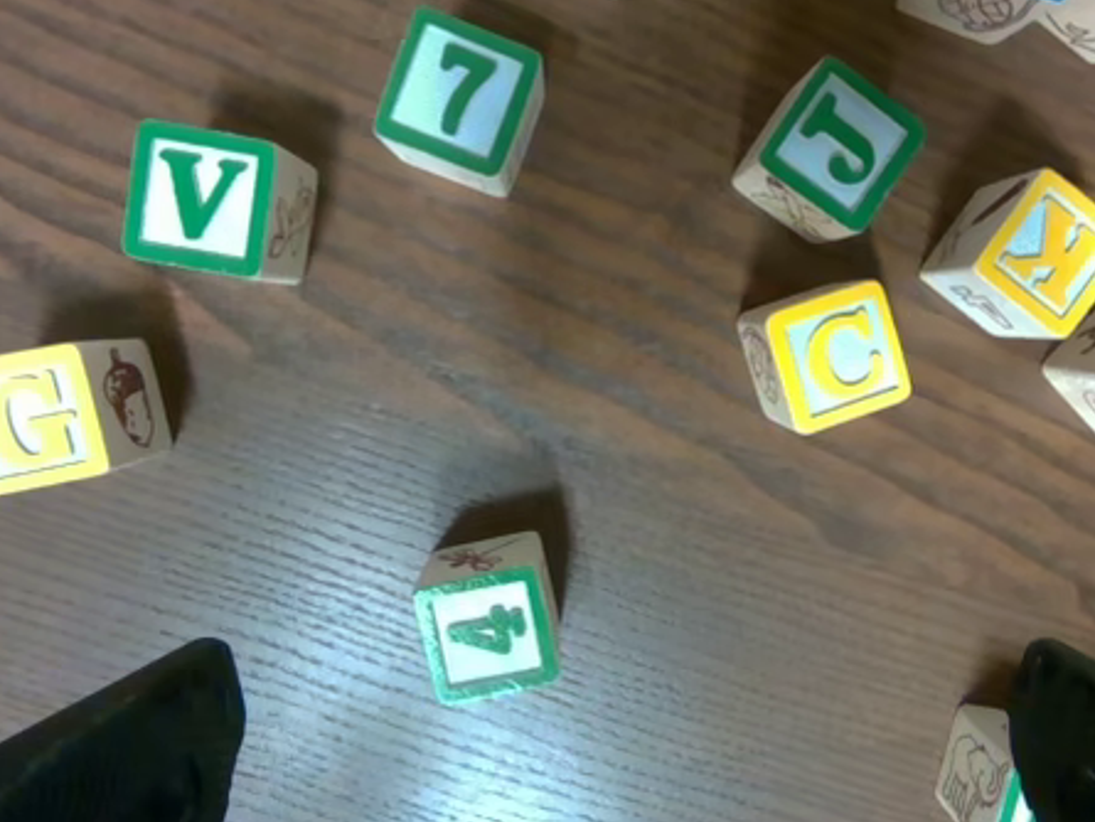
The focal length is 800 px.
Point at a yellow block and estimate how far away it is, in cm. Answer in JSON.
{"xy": [18, 395], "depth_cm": 17.6}
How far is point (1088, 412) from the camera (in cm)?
21.8
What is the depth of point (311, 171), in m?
0.199
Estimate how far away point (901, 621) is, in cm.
22.9
